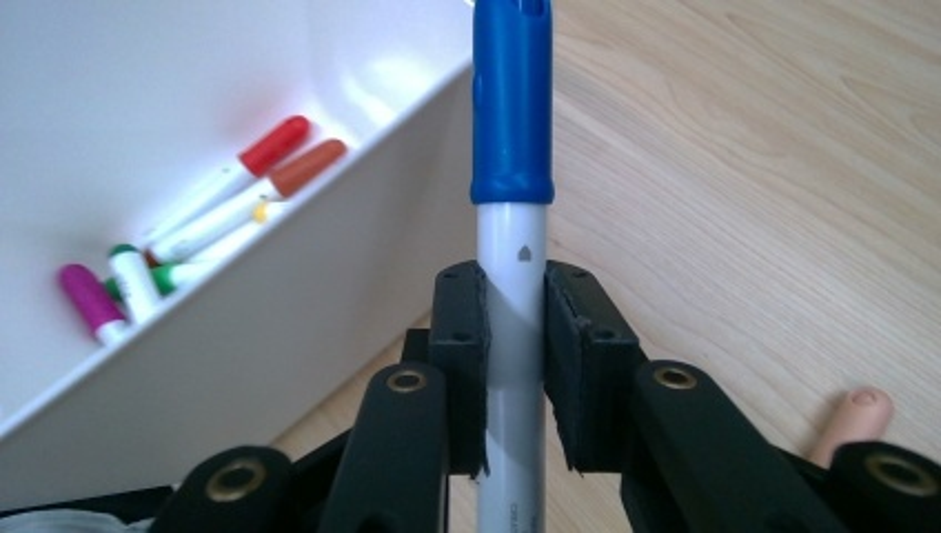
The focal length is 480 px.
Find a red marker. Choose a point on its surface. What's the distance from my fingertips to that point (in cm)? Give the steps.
Where the fingertips would meet: pixel (508, 294), depth ≈ 11.2 cm
Red marker: pixel (276, 145), depth ≈ 29.1 cm
Ahead = object depth − fingertip depth = 29.1 − 11.2 = 17.9 cm
Right of the fingertips ≈ -12.6 cm
Down from the fingertips ≈ -8.0 cm
Distance = √(ahead² + right² + down²) = √(17.9² + (-12.6)² + (-8.0)²) = 23.3 cm
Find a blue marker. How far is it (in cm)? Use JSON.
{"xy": [511, 185], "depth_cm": 9.0}
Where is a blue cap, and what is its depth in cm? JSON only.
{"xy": [527, 83], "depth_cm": 9.0}
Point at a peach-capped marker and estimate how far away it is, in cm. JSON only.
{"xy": [185, 240], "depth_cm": 27.8}
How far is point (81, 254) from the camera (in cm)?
27.1
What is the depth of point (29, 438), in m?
0.119
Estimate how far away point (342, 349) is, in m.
0.208
